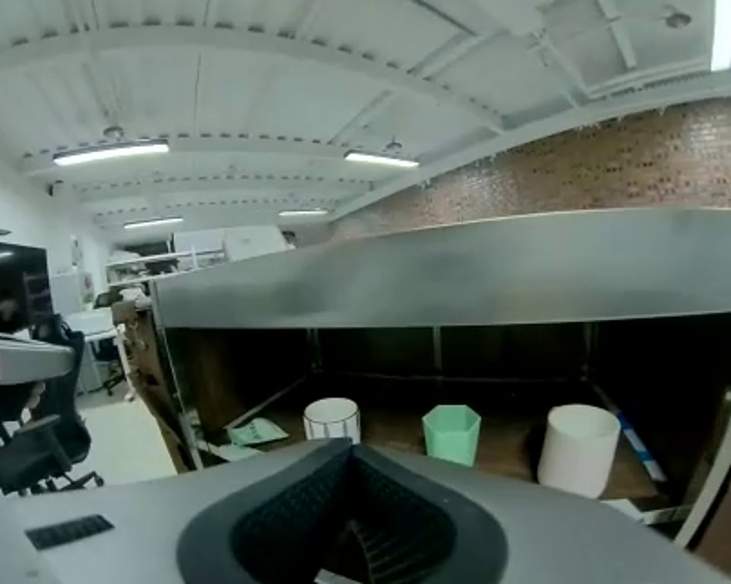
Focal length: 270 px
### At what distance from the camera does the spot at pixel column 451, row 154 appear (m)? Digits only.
3.98

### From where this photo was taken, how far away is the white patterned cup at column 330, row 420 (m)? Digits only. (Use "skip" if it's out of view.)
0.34

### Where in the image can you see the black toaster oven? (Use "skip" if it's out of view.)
skip

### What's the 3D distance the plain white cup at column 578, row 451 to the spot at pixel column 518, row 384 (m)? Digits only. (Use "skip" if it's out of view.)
0.36

